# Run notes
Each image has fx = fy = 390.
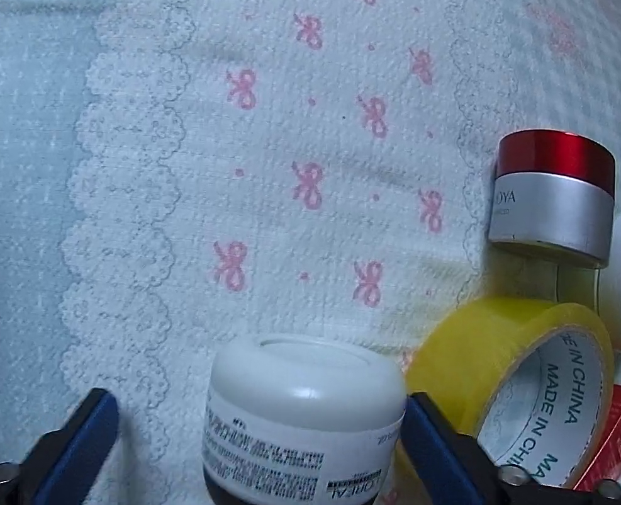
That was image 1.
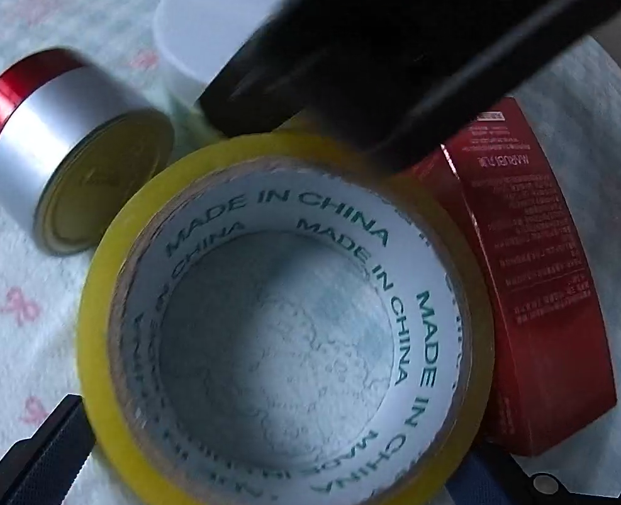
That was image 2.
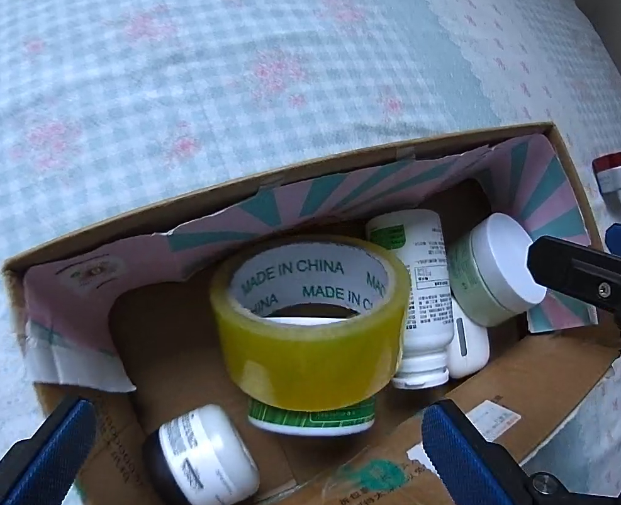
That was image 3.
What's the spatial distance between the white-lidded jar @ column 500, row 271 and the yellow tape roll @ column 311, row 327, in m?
0.143
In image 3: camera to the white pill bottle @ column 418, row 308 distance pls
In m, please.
0.221
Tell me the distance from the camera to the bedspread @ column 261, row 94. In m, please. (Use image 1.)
0.144
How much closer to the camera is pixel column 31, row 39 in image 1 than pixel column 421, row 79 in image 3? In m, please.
0.210
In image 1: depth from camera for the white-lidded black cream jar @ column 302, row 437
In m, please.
0.085
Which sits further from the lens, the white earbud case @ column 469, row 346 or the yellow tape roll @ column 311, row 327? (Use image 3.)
white earbud case
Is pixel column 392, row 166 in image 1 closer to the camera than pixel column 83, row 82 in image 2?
no
